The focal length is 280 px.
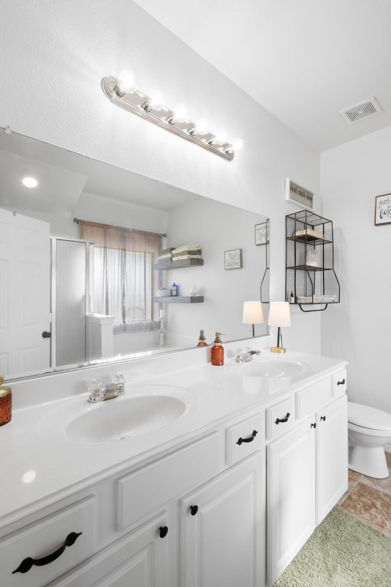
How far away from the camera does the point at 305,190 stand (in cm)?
245

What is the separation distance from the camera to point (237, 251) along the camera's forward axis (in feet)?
6.12

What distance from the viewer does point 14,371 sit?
1.02 meters

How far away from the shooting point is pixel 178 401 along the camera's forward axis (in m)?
1.10

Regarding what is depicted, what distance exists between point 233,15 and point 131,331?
167 centimetres

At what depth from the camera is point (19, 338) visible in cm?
104

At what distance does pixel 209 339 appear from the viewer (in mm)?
1685

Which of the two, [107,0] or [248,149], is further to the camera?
[248,149]

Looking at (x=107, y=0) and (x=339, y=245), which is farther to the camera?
(x=339, y=245)

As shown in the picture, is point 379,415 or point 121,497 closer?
point 121,497

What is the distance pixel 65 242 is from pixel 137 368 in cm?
65

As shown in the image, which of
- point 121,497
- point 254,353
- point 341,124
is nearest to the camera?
point 121,497

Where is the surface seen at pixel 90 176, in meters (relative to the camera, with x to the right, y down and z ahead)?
(-0.45, -0.51, 1.22)

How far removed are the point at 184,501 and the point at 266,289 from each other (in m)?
1.48

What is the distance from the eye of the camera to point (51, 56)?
3.57ft

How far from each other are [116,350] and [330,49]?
205cm

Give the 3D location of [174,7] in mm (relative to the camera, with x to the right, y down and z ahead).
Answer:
(-103, -1397, 1372)

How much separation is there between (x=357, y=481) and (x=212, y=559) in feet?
4.96

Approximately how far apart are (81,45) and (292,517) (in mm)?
2265

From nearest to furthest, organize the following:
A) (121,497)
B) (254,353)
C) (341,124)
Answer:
(121,497)
(254,353)
(341,124)

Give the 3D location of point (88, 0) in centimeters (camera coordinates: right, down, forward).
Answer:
(-45, -124, 119)

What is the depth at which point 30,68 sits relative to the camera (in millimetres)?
1043

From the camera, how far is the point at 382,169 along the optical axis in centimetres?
236
